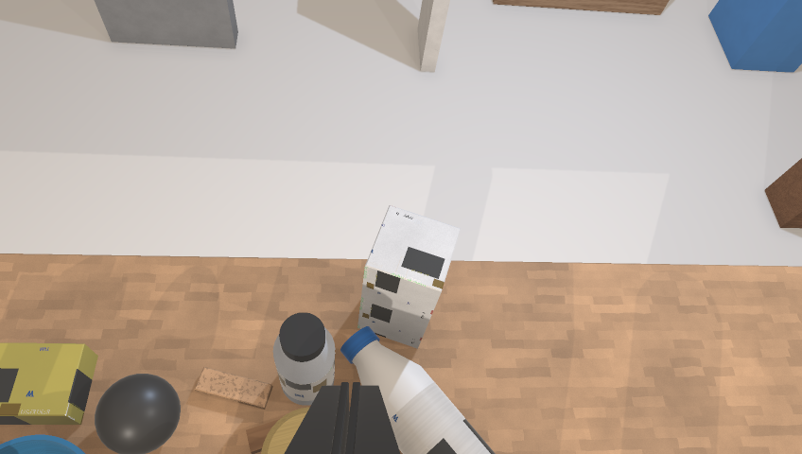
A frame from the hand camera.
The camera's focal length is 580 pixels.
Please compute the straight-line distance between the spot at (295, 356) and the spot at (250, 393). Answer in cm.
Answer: 10.5 centimeters
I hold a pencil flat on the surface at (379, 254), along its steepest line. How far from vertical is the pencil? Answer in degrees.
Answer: 90°
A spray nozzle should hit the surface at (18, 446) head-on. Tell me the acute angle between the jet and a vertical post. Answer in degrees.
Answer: 80°
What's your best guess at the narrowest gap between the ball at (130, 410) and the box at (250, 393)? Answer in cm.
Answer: 1.6 centimeters
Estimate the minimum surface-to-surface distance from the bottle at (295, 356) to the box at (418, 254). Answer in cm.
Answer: 3.8 centimeters
